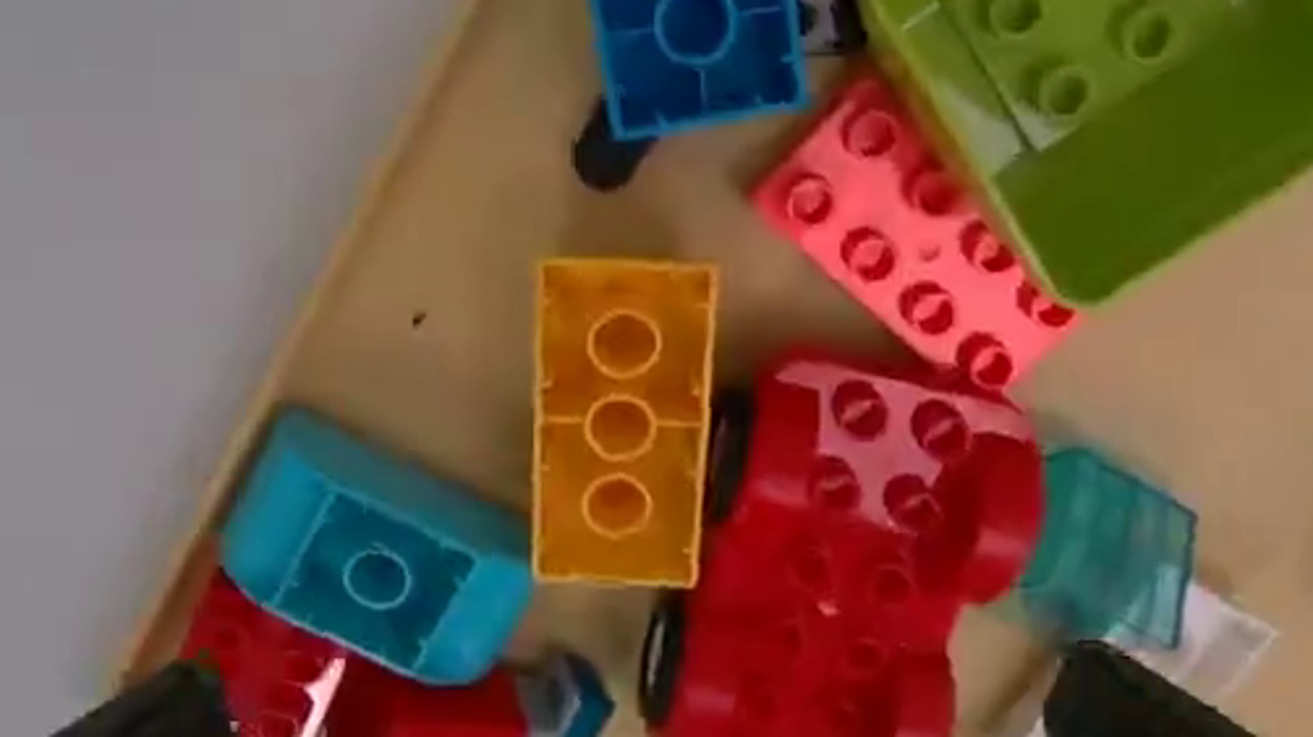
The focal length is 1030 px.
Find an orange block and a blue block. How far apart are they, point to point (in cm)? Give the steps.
Orange block: pixel (623, 422), depth ≈ 19.5 cm
Blue block: pixel (697, 22), depth ≈ 16.9 cm
Gap across the image ≈ 7.0 cm
Depth gap = 19.5 - 16.9 = 2.6 cm
Total distance = √(gap across the image² + depth gap²) = √(7.0² + 2.6²) = 7.5 cm
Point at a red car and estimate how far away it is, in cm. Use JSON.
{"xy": [827, 589], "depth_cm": 20.3}
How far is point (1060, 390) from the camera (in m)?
0.215
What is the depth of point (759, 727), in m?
0.210
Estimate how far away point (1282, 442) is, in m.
0.219
